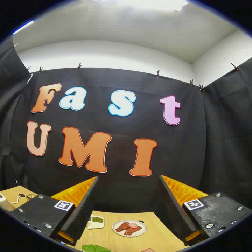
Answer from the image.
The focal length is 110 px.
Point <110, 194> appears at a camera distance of 65.6 cm.
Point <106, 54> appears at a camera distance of 163.2 cm.
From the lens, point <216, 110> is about 82.2 cm away.
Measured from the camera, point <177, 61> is 191.1 cm away.
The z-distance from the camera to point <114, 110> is 84.2 cm.
